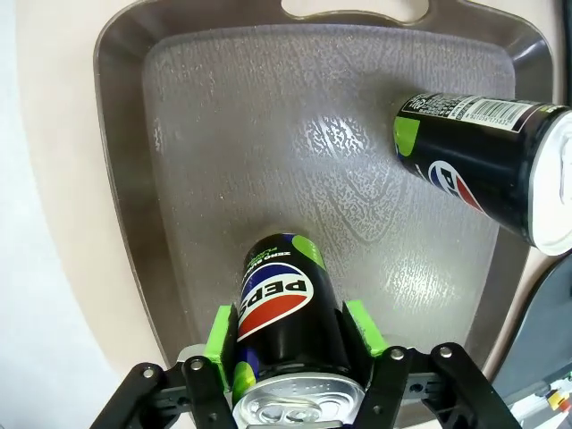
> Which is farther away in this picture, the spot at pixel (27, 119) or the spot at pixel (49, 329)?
the spot at pixel (49, 329)
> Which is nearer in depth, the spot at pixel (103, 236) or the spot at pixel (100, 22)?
the spot at pixel (100, 22)
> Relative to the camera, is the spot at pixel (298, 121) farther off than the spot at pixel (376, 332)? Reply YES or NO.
YES
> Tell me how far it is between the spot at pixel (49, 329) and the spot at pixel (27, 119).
around 19.2 centimeters
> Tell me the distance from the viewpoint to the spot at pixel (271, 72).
around 16.5 centimeters
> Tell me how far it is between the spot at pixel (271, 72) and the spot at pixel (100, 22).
around 11.2 centimeters
